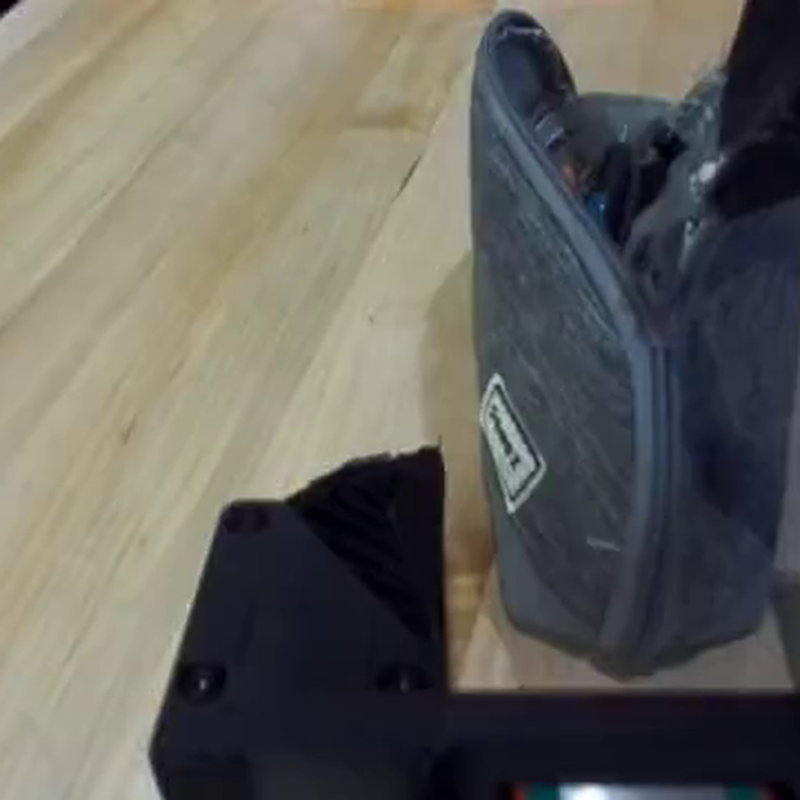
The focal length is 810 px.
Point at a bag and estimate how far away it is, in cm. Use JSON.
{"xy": [638, 330], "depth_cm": 18.6}
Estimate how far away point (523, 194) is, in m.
0.228
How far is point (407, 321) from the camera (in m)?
0.328
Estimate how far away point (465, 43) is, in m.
0.456
